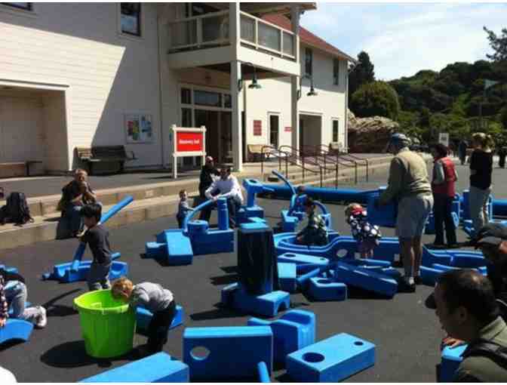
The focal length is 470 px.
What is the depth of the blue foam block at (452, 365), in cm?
344.1
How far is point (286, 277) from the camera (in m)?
5.812
